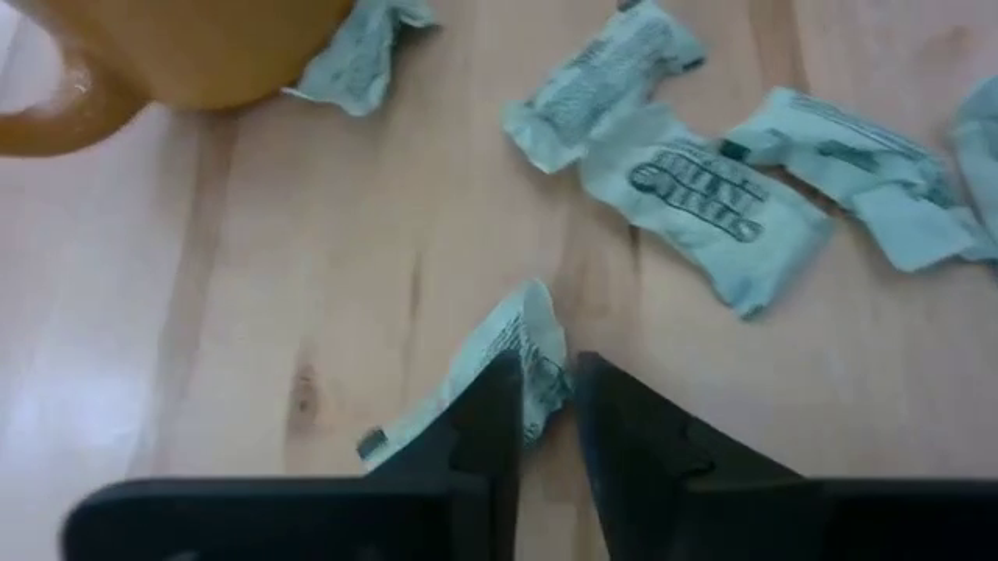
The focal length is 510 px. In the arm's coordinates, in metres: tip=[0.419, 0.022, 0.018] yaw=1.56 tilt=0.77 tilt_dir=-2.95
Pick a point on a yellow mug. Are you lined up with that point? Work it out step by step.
Yellow mug: at (184, 53)
Where the gripper would land, going straight down: (550, 372)
Error right in the picture ≈ -0.093 m
Error up in the picture ≈ 0.085 m
Picture right, in the arm's axes = (cos(yaw), sin(yaw)) = (cos(1.56), sin(1.56)) = (0.011, 1.000)
Picture up, in the arm's axes = (-sin(yaw), cos(yaw)) = (-1.000, 0.011)
Move = error right × picture right + error up × picture up = -0.093 × (0.011, 1.000) + 0.085 × (-1.000, 0.011) = (-0.086, -0.092) m
New position = tip + move = (0.419, 0.022) + (-0.086, -0.092) = (0.333, -0.070) m
Distance to move = √((-0.086)² + (-0.092)²) = 0.126 m
Lined up (within 0.02 m)? 0.126 ≥ 0.02, so no
